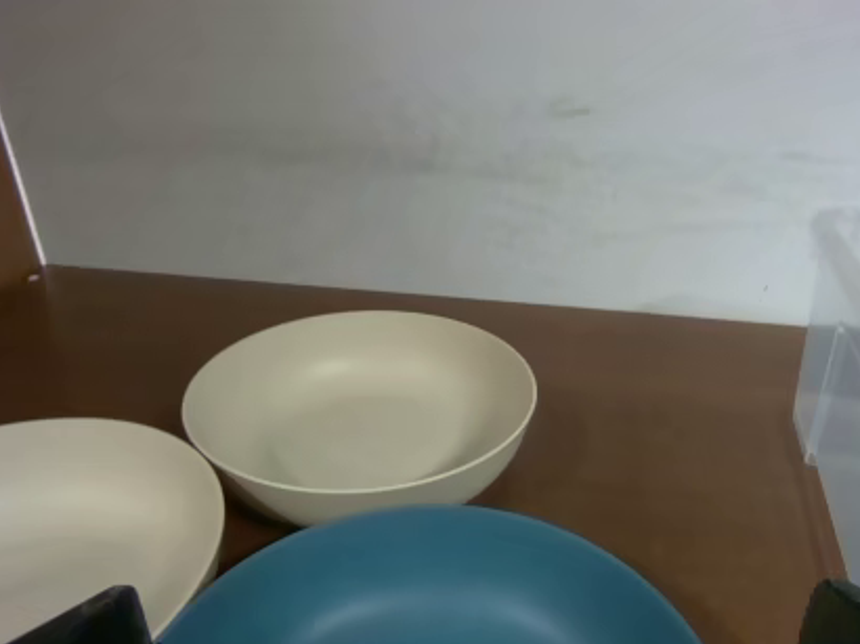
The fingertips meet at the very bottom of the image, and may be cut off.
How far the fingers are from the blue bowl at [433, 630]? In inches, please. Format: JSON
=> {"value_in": 8.4}
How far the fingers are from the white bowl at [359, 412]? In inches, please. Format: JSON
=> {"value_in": 14.6}
